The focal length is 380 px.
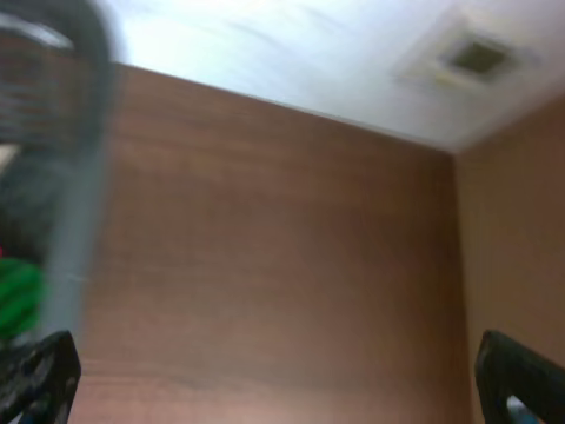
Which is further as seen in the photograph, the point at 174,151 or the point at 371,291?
the point at 371,291

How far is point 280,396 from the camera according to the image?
495mm

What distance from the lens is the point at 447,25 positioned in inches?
17.94

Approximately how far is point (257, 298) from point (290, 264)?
6.9cm

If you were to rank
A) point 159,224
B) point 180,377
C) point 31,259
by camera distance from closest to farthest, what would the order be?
point 31,259, point 180,377, point 159,224

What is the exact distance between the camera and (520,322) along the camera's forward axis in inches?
21.74

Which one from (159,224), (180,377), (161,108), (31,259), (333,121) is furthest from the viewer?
(333,121)

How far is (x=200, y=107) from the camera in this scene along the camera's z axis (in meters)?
0.569

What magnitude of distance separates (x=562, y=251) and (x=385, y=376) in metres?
0.297

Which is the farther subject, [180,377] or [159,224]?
[159,224]

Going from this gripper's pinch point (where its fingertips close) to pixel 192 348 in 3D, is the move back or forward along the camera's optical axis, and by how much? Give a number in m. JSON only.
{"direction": "forward", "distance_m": 0.380}

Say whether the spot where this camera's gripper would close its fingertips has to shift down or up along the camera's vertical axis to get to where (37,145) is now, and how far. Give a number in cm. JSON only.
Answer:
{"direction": "up", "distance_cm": 11.1}

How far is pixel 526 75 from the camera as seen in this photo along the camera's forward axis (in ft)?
1.767

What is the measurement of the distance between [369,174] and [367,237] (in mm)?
109

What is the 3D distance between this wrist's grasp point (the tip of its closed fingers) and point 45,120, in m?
0.413

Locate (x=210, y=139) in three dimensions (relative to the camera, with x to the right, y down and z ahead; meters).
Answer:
(-0.106, -0.106, 0.560)

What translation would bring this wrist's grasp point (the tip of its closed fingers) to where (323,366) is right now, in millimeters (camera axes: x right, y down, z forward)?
(56, 178, 429)

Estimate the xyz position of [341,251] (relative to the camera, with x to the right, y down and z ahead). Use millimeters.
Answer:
(91, 60, 583)

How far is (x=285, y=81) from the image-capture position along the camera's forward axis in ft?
1.881

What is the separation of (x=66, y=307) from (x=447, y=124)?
0.646 meters

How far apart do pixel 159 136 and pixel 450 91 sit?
0.437 meters

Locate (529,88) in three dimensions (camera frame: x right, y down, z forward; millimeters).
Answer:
(366, -183, 563)

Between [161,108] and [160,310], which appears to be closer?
[160,310]

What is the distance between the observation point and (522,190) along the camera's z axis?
1.906 ft

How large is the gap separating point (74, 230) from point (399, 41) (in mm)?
443

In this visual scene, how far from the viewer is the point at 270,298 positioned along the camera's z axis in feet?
1.719

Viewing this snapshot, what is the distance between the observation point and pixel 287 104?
2.048 ft
